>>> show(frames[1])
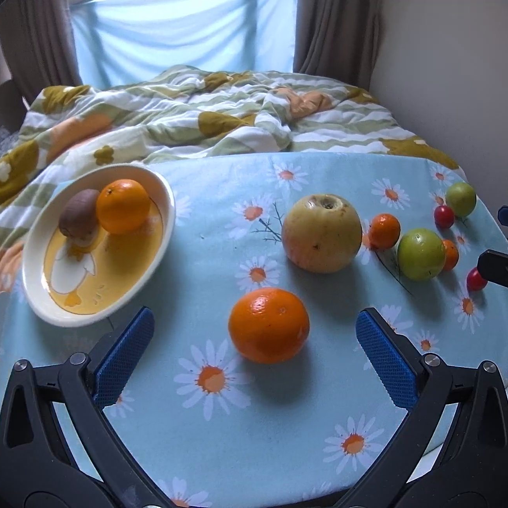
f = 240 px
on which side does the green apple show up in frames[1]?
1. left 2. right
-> 2
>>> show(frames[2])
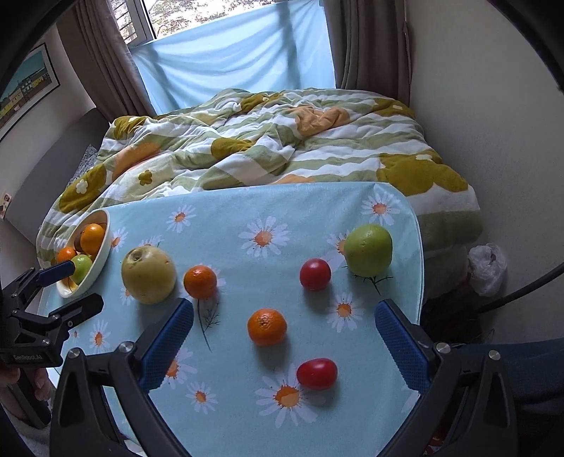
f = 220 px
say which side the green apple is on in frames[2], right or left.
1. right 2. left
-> 1
